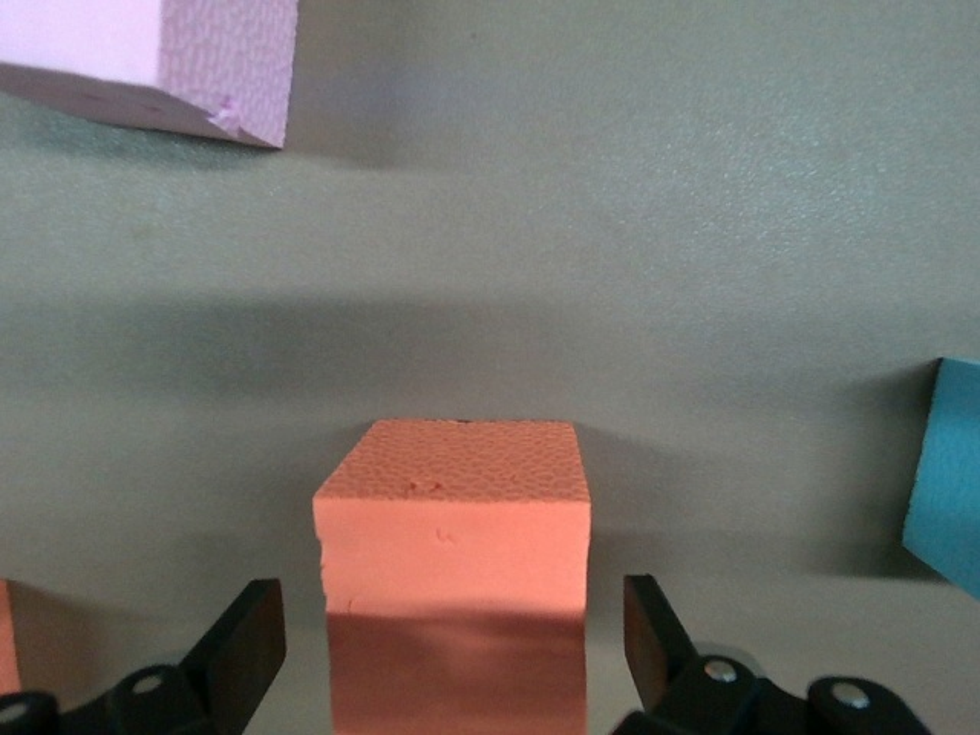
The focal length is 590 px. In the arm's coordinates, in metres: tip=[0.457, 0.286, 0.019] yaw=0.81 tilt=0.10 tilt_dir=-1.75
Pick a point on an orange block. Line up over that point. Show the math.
Orange block: at (454, 521)
Going straight down, the gripper lands at: (454, 585)
Error right in the picture ≈ 0.006 m
Error up in the picture ≈ 0.035 m
Picture right, in the arm's axes = (cos(yaw), sin(yaw)) = (cos(0.81), sin(0.81)) = (0.689, 0.724)
Picture up, in the arm's axes = (-sin(yaw), cos(yaw)) = (-0.724, 0.689)
Move = error right × picture right + error up × picture up = 0.006 × (0.689, 0.724) + 0.035 × (-0.724, 0.689) = (-0.021, 0.028) m
Target = tip + move = (0.457, 0.286) + (-0.021, 0.028) = (0.436, 0.314) m
Distance to move = √((-0.021)² + 0.028²) = 0.035 m
Lined up before moving (within 0.02 m)? 0.035 ≥ 0.02, so no
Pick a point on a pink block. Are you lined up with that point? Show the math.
Pink block: at (199, 68)
Going straight down, the gripper lands at: (454, 585)
Error right in the picture ≈ -0.048 m
Error up in the picture ≈ 0.131 m
Picture right, in the arm's axes = (cos(yaw), sin(yaw)) = (cos(0.81), sin(0.81)) = (0.689, 0.724)
Picture up, in the arm's axes = (-sin(yaw), cos(yaw)) = (-0.724, 0.689)
Move = error right × picture right + error up × picture up = -0.048 × (0.689, 0.724) + 0.131 × (-0.724, 0.689) = (-0.128, 0.056) m
Target = tip + move = (0.457, 0.286) + (-0.128, 0.056) = (0.329, 0.342) m
Distance to move = √((-0.128)² + 0.056²) = 0.140 m
Lined up (within 0.02 m)? 0.140 ≥ 0.02, so no
